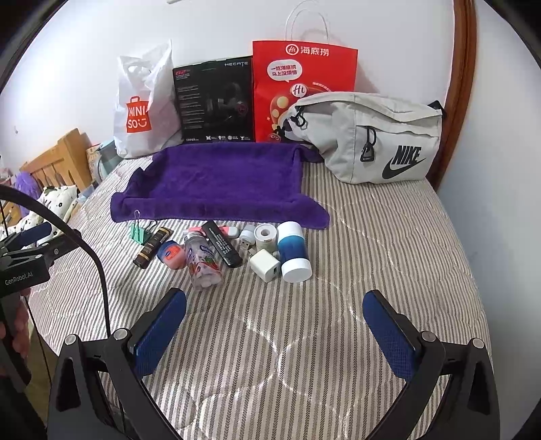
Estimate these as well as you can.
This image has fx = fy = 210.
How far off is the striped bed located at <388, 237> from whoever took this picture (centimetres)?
30.5 cm
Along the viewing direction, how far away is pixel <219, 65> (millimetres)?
360 mm
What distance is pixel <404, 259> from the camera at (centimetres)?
27.6 cm
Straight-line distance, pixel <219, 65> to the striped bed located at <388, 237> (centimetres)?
50.8 cm
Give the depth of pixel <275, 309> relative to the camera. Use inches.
9.1 in
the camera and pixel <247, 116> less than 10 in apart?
No
